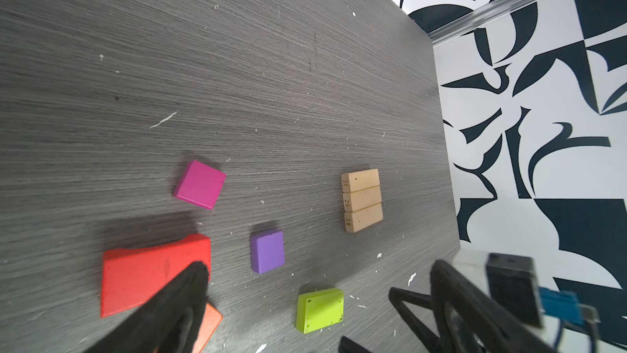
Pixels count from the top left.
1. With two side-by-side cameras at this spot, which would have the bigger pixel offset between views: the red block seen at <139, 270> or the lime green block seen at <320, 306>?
The red block
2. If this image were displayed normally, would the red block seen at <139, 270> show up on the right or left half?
Left
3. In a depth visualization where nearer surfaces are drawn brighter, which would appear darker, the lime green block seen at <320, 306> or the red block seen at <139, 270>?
The lime green block
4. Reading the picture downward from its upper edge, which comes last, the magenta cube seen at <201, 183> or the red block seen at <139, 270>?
The red block
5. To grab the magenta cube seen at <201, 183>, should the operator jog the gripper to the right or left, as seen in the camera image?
Left
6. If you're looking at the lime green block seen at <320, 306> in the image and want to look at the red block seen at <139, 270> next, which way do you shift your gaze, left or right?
Left
